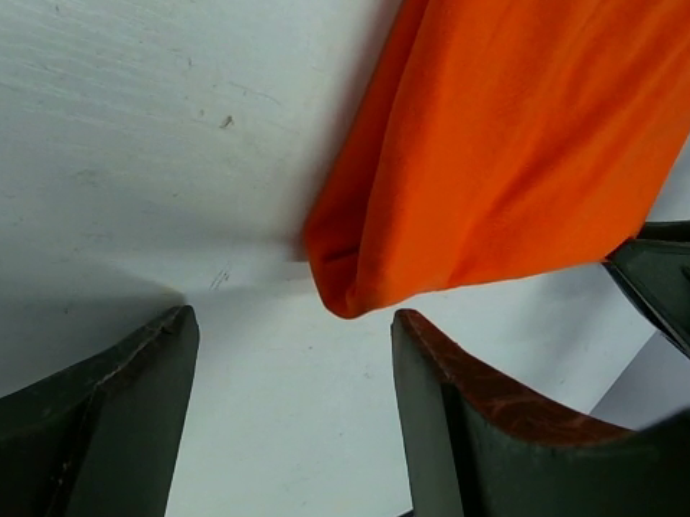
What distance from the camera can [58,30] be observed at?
0.09m

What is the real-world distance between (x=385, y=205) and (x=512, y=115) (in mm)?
53

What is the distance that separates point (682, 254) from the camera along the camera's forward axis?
0.928 feet

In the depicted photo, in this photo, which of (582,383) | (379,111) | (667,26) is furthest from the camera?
(582,383)

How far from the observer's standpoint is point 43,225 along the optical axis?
0.356 feet

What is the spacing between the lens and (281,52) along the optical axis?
0.12 meters

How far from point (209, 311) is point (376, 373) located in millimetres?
112

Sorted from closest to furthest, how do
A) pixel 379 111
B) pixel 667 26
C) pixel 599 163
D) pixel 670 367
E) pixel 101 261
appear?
pixel 101 261, pixel 379 111, pixel 667 26, pixel 599 163, pixel 670 367

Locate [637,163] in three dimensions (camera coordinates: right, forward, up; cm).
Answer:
(12.4, 24.6, 4.0)

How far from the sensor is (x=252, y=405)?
0.20 meters

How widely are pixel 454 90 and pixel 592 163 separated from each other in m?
0.10

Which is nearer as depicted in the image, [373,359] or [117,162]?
[117,162]

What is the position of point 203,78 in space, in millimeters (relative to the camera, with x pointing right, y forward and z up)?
(-29, 114, 37)

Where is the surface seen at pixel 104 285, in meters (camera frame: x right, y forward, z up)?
(-0.055, 0.127, -0.006)

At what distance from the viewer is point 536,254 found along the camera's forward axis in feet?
0.76

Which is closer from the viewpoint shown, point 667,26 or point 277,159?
point 277,159

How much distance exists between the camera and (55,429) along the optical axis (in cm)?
7.0

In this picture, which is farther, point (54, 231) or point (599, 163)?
point (599, 163)

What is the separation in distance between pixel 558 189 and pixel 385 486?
0.723 feet

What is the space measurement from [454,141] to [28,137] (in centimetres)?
10.5

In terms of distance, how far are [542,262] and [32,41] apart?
0.666 ft

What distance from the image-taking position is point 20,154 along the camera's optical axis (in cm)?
9.8

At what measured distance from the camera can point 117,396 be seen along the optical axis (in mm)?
91
